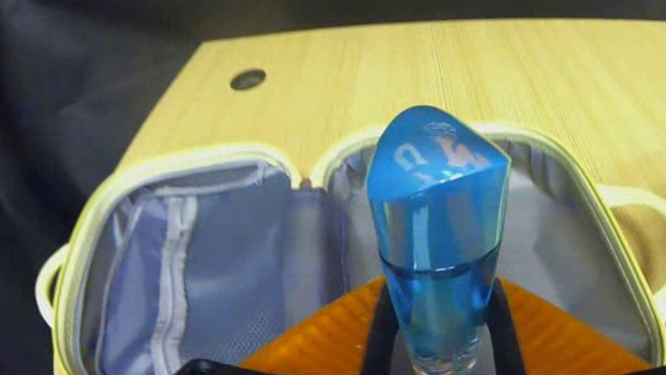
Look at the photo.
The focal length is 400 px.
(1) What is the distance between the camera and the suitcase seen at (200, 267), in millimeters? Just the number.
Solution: 322
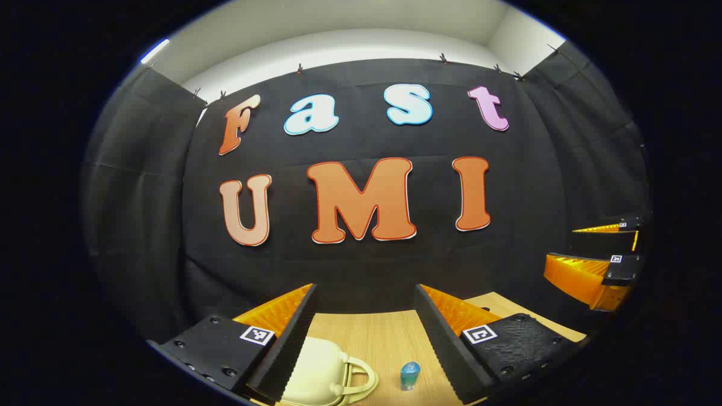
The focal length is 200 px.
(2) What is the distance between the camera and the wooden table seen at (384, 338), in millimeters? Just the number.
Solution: 519
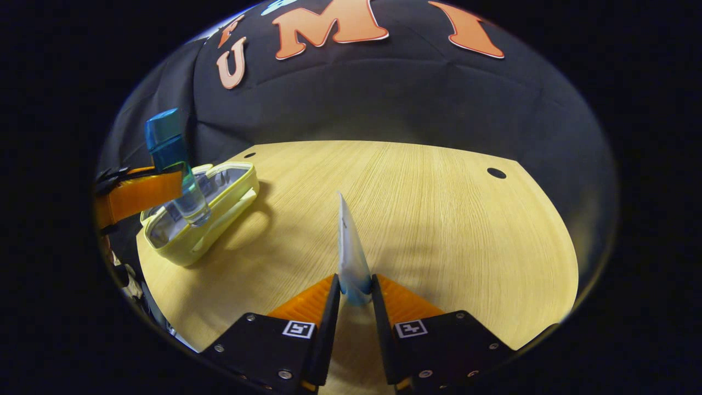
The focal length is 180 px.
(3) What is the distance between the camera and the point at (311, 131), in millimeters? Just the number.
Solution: 565
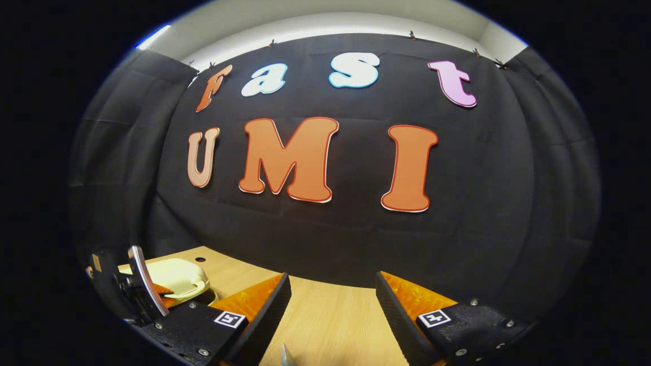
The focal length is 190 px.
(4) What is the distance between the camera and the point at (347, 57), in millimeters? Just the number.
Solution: 538
